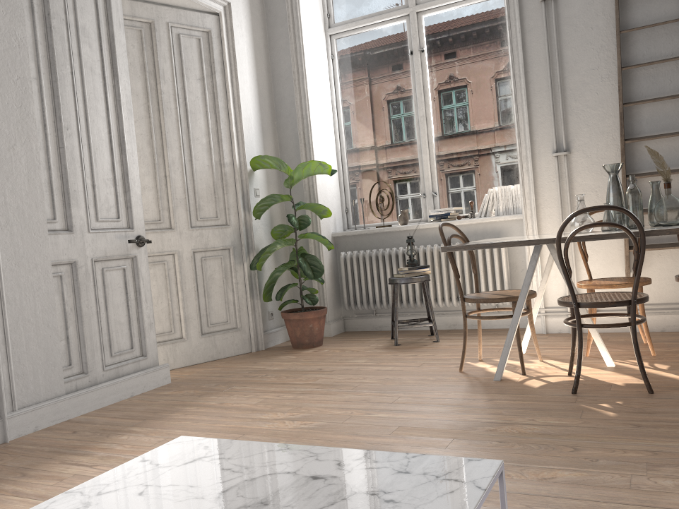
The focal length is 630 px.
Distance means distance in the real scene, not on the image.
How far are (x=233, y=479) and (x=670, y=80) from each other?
14.2ft

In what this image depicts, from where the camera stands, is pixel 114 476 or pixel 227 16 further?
pixel 227 16

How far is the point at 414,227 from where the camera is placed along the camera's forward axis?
5499 mm

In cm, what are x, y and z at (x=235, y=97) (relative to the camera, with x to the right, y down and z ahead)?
(-87, -132, 523)

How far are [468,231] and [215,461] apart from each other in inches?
166

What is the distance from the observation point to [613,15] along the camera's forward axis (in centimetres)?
451

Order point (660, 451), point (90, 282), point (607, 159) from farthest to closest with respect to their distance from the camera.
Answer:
1. point (607, 159)
2. point (90, 282)
3. point (660, 451)

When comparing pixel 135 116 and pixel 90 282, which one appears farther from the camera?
pixel 135 116

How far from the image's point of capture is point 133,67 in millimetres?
4694

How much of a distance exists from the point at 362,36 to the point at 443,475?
17.5 feet

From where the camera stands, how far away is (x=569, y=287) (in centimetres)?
312

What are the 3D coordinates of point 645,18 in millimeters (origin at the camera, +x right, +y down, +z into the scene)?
(2149, -1663, 4423)

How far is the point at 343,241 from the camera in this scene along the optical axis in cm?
589

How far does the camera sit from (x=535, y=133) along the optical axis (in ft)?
15.7

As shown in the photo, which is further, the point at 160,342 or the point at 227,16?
the point at 227,16

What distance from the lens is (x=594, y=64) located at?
4.59m

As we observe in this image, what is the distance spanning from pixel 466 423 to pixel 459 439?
0.22 metres

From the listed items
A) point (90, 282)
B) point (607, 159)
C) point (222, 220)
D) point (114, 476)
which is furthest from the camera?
point (222, 220)

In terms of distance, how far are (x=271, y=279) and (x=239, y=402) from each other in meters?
1.78

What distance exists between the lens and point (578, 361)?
312 centimetres

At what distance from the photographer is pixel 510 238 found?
3.97 metres

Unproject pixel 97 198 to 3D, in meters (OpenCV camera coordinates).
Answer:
(-1.52, -0.35, 3.91)

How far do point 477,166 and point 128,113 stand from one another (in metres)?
2.95
